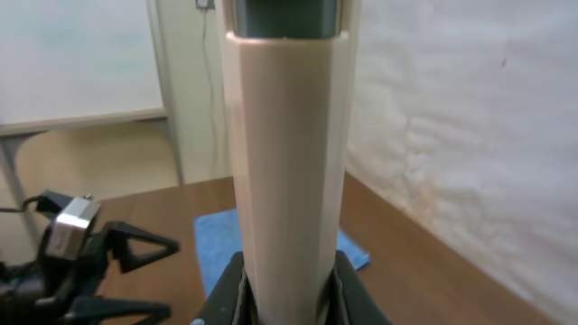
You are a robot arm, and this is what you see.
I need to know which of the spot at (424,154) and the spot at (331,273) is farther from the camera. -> From the camera's viewpoint, the farther of the spot at (424,154) and the spot at (331,273) is the spot at (424,154).
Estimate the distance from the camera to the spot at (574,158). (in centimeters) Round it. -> From the viewpoint of this photo, the spot at (574,158) is 41 cm away.
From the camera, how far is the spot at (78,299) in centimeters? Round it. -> The camera is separated from the spot at (78,299) by 26 cm.
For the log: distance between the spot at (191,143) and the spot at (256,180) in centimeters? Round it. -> The distance of the spot at (191,143) from the spot at (256,180) is about 155 cm.
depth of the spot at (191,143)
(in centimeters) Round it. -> The distance from the camera to the spot at (191,143) is 153 cm.
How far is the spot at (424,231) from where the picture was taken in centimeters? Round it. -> The depth of the spot at (424,231) is 67 cm.
